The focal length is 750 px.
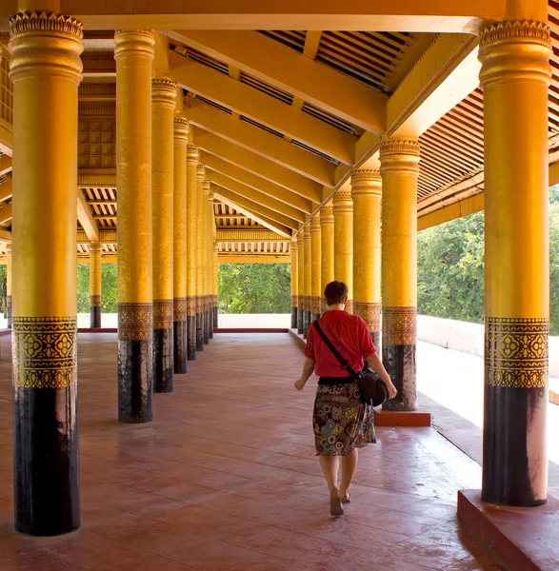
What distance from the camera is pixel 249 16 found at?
5.06 metres

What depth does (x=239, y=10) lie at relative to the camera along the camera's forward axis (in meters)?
5.02

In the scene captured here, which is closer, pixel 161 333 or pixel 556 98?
pixel 556 98

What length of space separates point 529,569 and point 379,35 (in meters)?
5.52

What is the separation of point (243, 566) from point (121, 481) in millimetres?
2058

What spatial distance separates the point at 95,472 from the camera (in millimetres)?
6062

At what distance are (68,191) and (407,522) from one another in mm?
3017

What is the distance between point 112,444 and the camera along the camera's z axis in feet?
23.4

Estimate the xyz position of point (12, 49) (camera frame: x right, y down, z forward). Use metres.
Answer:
(-1.67, -1.49, 4.69)

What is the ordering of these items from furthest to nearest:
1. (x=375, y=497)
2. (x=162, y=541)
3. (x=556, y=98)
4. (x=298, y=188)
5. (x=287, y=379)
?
(x=298, y=188), (x=287, y=379), (x=556, y=98), (x=375, y=497), (x=162, y=541)

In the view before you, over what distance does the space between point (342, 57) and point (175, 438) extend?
4.55 metres

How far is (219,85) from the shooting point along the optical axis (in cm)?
1109

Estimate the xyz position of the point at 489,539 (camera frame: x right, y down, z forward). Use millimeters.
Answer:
(1224, 1477, 4348)

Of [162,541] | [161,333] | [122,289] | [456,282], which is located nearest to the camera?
[162,541]

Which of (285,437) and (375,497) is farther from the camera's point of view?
(285,437)

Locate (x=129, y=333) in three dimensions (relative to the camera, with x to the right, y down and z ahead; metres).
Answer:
(-1.68, 0.54, 8.37)

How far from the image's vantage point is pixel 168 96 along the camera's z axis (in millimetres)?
10523

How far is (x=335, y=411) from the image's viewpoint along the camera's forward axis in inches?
190

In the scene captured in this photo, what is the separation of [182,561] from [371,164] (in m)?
7.16

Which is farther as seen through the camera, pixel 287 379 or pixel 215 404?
pixel 287 379

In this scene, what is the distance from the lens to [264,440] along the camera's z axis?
7.34 m

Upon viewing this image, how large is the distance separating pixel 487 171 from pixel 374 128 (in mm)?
3764

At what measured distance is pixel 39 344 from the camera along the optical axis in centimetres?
457
